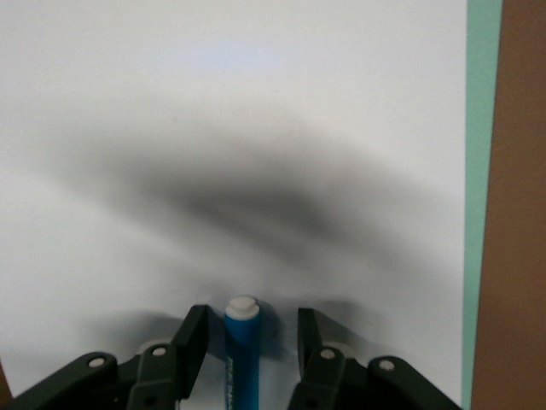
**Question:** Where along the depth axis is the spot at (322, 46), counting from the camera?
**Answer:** 13.6 centimetres

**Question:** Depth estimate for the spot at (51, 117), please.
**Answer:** 14.2 centimetres

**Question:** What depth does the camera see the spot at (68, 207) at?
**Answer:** 14.9 centimetres

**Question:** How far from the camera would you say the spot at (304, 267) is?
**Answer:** 15.3 centimetres

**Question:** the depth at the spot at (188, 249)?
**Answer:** 15.2 centimetres

